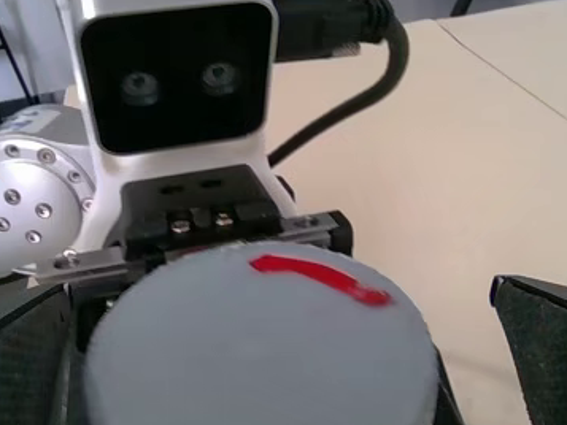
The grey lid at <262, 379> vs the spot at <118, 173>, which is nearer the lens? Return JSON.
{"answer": "grey lid at <262, 379>"}
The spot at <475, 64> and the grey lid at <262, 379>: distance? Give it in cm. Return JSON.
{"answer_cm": 55.0}
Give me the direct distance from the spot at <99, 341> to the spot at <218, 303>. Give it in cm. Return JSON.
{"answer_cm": 1.7}
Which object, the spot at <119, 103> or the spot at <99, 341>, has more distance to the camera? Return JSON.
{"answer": "spot at <119, 103>"}
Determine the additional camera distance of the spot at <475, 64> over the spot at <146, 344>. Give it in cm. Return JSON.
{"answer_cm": 49.4}
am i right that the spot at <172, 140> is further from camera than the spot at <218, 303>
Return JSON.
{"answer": true}
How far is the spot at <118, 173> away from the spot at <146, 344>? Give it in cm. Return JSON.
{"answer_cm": 8.5}
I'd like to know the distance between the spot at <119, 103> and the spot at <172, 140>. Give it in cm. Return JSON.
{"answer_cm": 1.9}
